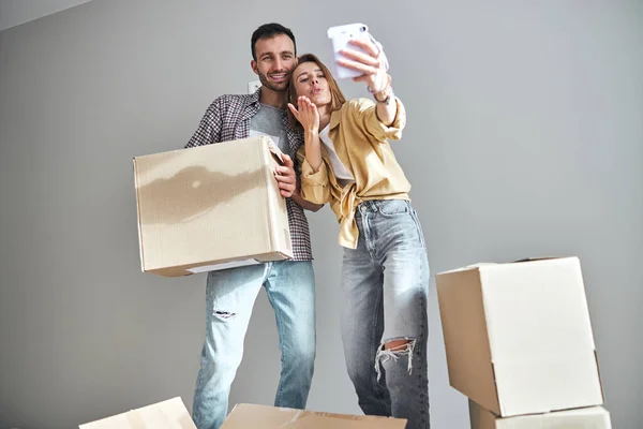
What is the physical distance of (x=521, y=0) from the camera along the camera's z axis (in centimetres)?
160

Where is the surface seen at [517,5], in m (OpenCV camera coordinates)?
(0.57, -0.61, 1.60)

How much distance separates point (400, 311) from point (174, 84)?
1332 millimetres

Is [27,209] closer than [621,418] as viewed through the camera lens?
No

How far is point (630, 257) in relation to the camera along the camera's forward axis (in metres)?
1.43

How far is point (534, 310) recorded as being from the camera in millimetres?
916

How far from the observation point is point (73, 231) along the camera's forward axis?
2.14 meters

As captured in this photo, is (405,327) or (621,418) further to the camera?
(621,418)

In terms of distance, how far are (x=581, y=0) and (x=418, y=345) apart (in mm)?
1095

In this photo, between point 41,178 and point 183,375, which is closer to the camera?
point 183,375

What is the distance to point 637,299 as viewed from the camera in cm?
142

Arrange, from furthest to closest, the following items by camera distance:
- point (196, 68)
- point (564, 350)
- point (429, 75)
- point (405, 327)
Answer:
point (196, 68) > point (429, 75) > point (405, 327) > point (564, 350)

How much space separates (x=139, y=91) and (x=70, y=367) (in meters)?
1.08

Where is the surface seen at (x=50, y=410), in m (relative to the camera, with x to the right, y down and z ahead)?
(-1.03, 0.74, 2.09)

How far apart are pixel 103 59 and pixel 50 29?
0.34 metres

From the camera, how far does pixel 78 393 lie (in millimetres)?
2049

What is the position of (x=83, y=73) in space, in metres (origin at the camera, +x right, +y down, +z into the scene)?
(-0.96, -0.57, 2.22)

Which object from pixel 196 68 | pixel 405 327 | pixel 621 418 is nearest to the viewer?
pixel 405 327

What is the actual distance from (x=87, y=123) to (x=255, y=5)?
827mm

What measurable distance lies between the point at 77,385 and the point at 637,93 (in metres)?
2.08

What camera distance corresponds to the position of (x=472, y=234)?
159 centimetres

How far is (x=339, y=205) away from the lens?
129 cm

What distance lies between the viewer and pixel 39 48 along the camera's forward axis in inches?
91.9
